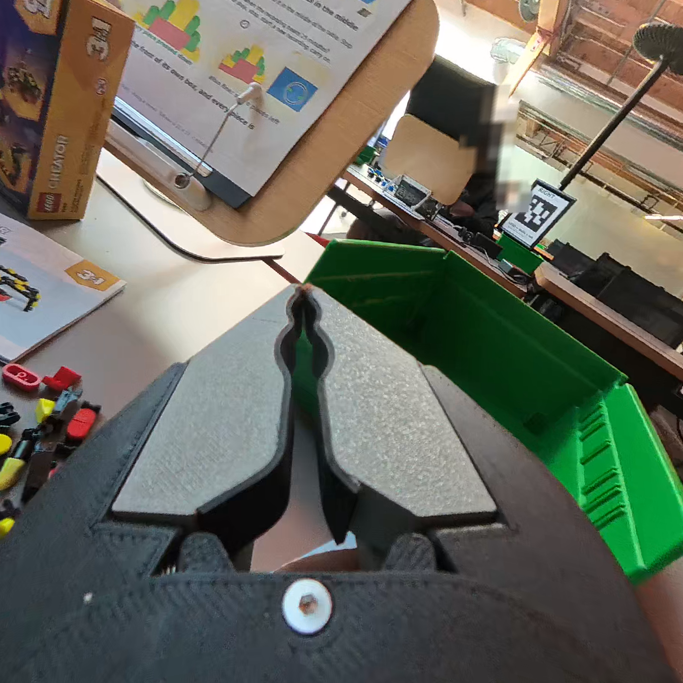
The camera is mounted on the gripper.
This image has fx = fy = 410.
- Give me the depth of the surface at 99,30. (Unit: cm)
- approx. 21.7 cm
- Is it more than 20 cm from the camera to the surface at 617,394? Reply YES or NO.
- YES
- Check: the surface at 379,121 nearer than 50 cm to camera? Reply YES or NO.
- YES
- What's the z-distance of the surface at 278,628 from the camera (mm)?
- approx. 49 mm
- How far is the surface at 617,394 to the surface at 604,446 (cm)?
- approx. 9.8 cm
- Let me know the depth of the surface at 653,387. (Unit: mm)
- approx. 1603 mm
